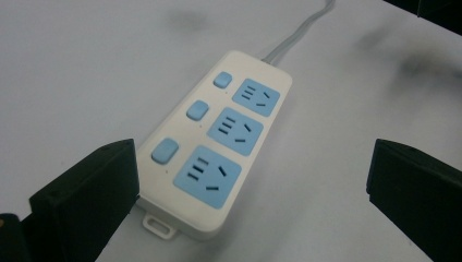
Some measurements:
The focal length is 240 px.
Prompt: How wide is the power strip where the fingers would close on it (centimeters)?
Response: 7.2

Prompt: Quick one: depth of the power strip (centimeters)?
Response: 16.8

